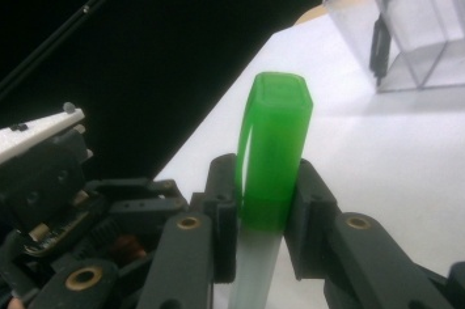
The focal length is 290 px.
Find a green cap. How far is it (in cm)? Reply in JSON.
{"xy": [278, 110], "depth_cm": 7.0}
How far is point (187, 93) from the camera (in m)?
1.296
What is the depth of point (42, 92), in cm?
104.4
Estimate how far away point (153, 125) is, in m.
1.237
